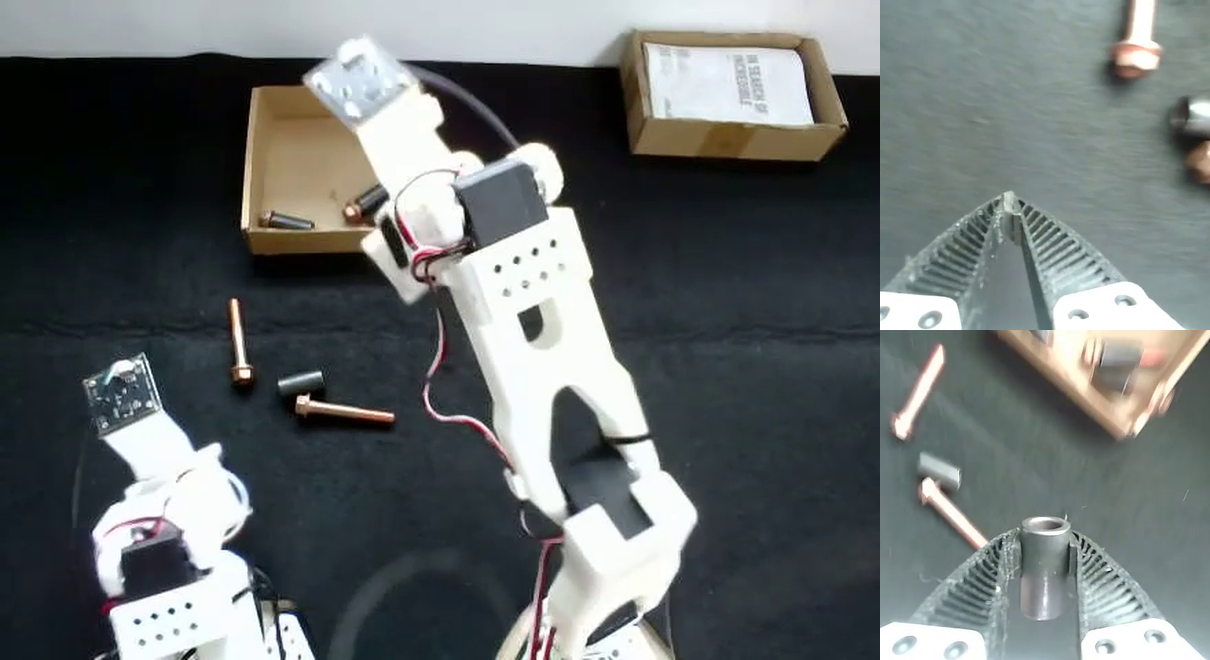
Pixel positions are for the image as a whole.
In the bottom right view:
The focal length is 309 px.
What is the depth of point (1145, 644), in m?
0.074
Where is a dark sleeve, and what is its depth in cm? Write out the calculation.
Pixel: (1044, 581)
Opposite edges: (1045, 516), (1045, 620)
Apparent size = 620 - 516 = 104 px
Actual size ~ 4.0 cm
Depth = focal length * actual size / apparent size = 309 * 4.0 / 104 = 11.9 cm
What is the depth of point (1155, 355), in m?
0.284
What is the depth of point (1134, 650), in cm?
7.2
